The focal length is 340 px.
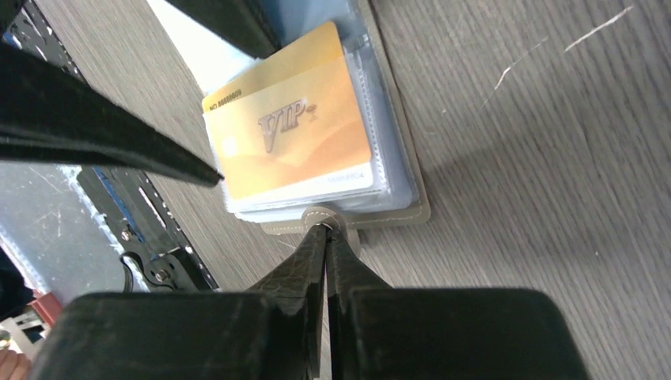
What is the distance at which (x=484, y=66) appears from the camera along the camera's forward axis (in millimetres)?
116

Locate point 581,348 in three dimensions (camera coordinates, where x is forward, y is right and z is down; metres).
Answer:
(0.140, 0.104, 0.064)

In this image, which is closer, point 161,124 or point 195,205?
point 161,124

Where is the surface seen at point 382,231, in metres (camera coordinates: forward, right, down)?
(0.167, 0.025, 0.018)

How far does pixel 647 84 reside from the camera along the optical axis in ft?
0.318

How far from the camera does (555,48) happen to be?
104mm

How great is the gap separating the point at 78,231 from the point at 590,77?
1.480ft

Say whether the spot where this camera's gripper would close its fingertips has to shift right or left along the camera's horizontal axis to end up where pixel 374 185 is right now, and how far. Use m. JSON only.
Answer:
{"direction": "right", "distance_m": 0.020}

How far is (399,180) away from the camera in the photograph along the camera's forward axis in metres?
0.136

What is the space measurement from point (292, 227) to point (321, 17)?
0.361 feet

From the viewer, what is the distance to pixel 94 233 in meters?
0.351

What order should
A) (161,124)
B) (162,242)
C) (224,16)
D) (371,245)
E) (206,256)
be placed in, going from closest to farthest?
(224,16)
(371,245)
(161,124)
(206,256)
(162,242)

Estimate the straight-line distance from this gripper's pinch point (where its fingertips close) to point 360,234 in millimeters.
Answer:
31

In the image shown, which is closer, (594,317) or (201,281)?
(594,317)

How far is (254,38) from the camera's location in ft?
0.451

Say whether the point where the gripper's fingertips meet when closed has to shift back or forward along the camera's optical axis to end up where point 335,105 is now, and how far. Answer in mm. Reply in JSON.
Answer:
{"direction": "back", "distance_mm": 18}

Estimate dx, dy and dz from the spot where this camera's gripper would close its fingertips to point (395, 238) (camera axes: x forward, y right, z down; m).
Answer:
(0.016, 0.034, 0.003)

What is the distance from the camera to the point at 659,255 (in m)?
0.113

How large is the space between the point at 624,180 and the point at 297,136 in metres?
0.115

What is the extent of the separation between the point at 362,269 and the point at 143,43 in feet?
0.626

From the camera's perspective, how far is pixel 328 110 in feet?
0.436

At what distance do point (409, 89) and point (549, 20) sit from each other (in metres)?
0.048

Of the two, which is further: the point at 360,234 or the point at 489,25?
the point at 360,234

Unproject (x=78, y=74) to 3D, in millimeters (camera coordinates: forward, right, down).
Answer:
(246, -184, -88)

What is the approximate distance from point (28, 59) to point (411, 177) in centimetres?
12.2

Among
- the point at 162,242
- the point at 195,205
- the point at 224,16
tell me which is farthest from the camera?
the point at 162,242

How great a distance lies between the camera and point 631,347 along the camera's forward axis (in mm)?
130
